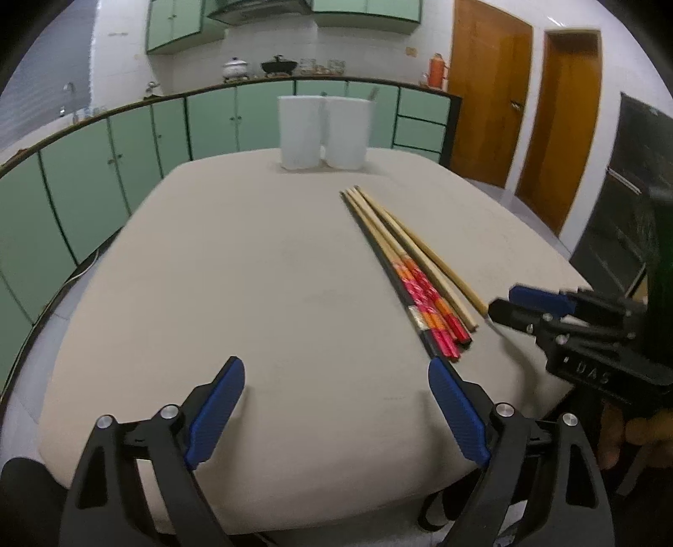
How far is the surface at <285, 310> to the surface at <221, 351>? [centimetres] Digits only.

5.0

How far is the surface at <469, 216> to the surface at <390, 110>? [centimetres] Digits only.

165.3

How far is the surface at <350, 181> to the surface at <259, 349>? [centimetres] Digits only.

28.8

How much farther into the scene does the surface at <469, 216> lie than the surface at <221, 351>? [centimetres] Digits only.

16.5

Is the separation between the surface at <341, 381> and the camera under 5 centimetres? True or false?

False

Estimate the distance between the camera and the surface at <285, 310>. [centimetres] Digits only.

16.5

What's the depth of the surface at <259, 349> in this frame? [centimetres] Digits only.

14.2

